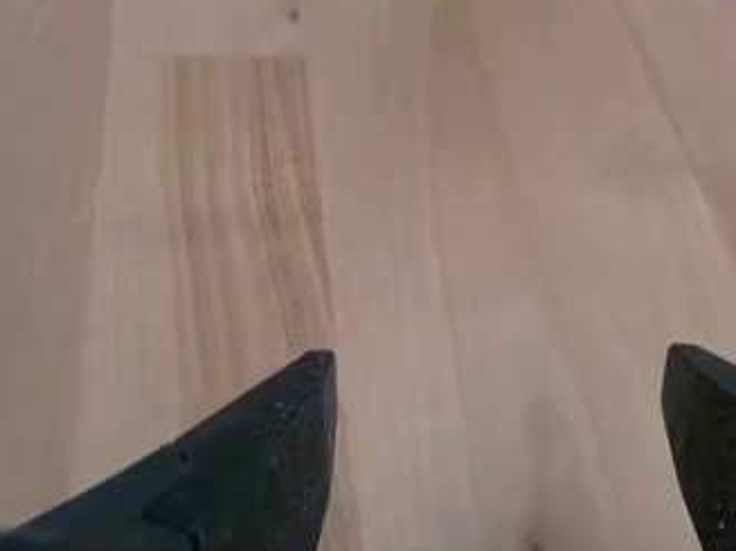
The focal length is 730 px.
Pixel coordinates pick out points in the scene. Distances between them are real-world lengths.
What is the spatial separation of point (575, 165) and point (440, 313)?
5.8 centimetres

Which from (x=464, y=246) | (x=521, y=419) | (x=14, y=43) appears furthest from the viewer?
(x=14, y=43)

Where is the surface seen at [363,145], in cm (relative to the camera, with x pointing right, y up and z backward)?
(-0.1, 3.0, -17.0)

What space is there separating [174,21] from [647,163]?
12.4cm

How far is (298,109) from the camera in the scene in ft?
0.576

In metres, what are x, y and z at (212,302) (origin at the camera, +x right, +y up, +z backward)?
(-0.029, -0.005, -0.143)

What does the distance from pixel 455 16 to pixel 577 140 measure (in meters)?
0.053

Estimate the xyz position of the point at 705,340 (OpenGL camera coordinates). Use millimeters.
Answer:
(69, -13, -146)

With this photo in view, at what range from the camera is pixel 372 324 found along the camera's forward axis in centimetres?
14.0

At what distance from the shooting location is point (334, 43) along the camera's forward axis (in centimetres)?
19.1

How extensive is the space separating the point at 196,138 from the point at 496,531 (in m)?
0.105

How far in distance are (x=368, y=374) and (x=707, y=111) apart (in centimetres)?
12.4

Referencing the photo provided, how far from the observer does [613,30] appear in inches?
8.12

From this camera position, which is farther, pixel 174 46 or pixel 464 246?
pixel 174 46

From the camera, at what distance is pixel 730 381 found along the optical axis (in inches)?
3.43

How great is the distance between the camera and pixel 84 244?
0.148 m

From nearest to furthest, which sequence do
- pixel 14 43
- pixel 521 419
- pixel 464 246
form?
pixel 521 419, pixel 464 246, pixel 14 43

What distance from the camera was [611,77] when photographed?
19.4 centimetres

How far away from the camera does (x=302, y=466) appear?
85 mm

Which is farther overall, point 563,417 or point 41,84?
point 41,84

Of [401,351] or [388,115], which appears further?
[388,115]

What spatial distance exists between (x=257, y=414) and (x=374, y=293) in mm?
63

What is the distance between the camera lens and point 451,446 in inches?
4.96
